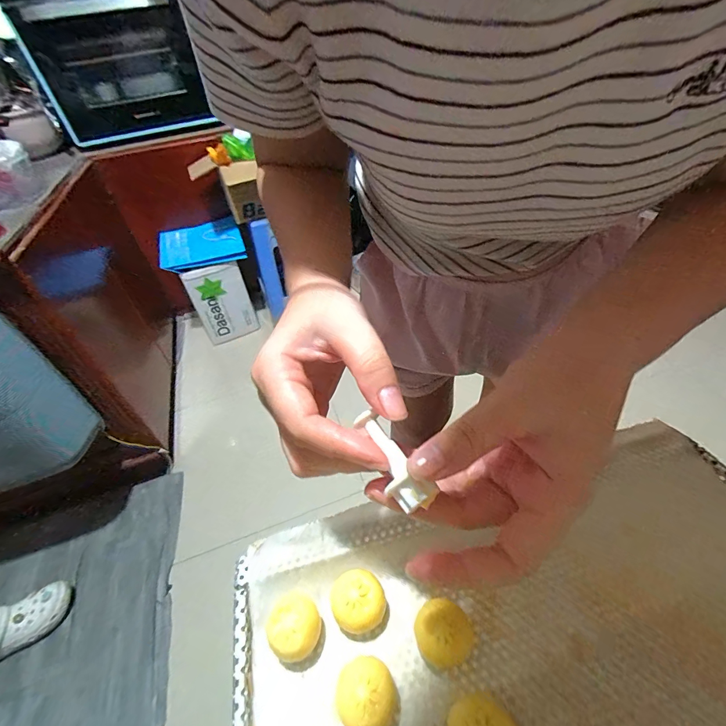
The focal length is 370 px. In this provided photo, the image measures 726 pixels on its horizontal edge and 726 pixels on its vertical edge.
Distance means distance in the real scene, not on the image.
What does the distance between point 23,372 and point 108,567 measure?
58.1 centimetres

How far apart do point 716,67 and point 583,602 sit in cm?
27.0

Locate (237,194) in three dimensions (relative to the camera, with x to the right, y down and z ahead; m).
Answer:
(-0.458, -0.617, 1.340)

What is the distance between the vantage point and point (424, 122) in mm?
208

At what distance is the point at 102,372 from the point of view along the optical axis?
1426 mm

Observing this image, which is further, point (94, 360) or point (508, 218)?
point (94, 360)

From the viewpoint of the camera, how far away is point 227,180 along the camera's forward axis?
1.28 meters

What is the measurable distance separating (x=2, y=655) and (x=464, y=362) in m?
1.30

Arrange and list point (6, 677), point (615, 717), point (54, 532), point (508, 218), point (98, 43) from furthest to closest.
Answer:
point (98, 43) > point (54, 532) > point (6, 677) > point (508, 218) > point (615, 717)

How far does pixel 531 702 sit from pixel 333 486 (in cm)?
107.1

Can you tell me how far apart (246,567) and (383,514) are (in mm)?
86

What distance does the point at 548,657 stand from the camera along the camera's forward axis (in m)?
0.18

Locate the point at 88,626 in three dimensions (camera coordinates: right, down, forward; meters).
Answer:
(-0.701, 0.674, 0.936)

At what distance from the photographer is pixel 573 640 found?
0.18 metres

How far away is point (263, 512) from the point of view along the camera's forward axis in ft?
3.81

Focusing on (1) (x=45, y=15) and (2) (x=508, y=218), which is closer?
(2) (x=508, y=218)

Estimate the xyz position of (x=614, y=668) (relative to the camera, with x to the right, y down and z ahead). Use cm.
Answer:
(12.1, 14.7, 17.7)

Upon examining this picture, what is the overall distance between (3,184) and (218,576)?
3.667 ft

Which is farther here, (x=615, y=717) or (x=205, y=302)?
(x=205, y=302)

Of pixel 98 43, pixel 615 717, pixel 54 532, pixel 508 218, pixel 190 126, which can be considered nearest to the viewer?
pixel 615 717

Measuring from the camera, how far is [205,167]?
1368 mm

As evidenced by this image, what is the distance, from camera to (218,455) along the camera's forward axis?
52.22 inches

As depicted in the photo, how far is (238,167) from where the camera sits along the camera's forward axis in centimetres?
131.0
